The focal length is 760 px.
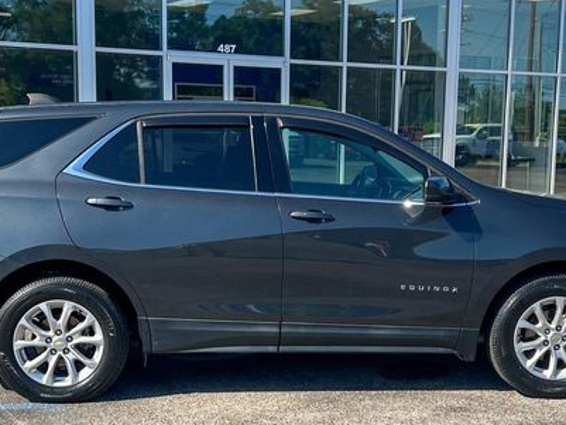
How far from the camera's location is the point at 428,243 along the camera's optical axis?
4.56 metres

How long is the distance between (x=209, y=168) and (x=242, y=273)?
2.20 ft

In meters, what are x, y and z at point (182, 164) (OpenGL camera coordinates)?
(-0.61, 0.29, -4.60)

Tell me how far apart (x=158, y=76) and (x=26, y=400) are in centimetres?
794

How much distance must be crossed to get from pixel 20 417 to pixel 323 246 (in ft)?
6.57

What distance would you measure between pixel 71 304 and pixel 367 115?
9.82m

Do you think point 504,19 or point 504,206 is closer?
point 504,206

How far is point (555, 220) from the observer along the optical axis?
15.3 ft

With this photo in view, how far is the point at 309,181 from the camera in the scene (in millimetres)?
4650

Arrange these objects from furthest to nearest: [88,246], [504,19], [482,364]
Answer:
[504,19]
[482,364]
[88,246]

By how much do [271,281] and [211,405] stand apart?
2.74ft

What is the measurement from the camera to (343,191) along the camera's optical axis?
4.64 m

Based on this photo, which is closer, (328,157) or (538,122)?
(328,157)

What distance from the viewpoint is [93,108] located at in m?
4.70

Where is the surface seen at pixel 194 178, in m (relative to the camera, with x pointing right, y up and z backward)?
(-0.54, 0.21, -4.58)

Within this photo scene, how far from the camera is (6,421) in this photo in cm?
429

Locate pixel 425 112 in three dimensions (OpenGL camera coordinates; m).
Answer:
(2.66, 1.87, -14.10)

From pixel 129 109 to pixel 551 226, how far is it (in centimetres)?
270

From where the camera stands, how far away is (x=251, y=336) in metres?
4.56

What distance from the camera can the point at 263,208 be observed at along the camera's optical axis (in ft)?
14.8

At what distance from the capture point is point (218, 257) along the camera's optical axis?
4.46 metres

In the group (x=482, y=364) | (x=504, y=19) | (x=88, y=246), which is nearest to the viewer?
(x=88, y=246)
